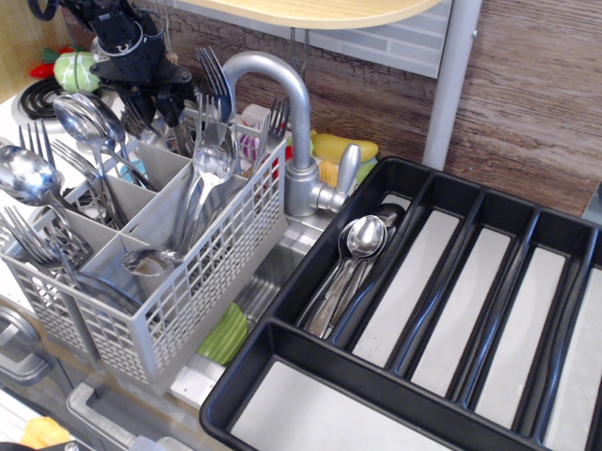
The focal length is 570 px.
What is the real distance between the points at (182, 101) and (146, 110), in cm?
4.1
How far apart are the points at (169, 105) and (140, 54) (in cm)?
5.9
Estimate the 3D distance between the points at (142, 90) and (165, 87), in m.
0.029
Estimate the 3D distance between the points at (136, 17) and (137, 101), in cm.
10.8
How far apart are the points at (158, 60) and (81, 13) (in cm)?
8.8
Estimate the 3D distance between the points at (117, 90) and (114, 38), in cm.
7.5
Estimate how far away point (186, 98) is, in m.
0.547
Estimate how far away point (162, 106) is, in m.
0.553
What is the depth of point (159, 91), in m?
0.545
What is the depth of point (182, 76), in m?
0.527
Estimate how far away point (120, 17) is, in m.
0.463
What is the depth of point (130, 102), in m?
0.560
